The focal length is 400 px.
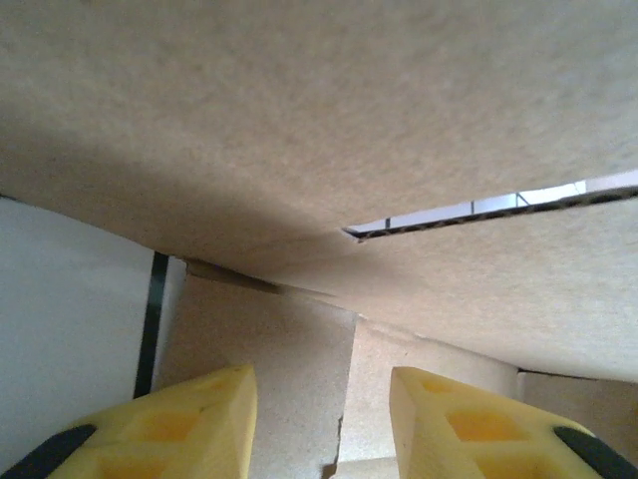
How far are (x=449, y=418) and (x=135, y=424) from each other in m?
0.054

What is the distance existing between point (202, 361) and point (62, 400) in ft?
0.091

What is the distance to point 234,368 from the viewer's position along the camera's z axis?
87 millimetres

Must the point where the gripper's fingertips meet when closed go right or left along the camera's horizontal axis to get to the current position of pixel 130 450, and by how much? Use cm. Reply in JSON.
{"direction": "left", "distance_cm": 2.9}

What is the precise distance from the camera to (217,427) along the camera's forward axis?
2.53 inches

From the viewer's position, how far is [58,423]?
0.221 ft

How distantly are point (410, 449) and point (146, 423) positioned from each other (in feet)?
0.163

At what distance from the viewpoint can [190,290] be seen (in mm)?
89

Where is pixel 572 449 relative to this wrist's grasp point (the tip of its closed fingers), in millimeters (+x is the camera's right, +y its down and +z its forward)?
(37, -3, -36)

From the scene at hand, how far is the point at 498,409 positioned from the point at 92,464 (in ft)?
0.218

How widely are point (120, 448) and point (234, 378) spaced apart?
0.088 ft

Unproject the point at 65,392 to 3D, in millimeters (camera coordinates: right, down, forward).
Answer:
(-44, 26, 68)

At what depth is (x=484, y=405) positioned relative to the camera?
0.072 m

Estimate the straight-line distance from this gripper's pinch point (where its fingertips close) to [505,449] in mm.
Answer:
44

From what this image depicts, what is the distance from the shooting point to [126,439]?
6.2 centimetres

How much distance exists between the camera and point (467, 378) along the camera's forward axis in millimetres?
196

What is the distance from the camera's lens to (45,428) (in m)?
0.066

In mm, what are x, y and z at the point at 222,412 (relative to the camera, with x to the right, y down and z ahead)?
(-17, 30, 69)

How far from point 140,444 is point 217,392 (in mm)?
19

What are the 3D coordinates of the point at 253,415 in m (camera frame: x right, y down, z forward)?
(-0.015, 0.040, 0.090)

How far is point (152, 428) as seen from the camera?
0.069 metres
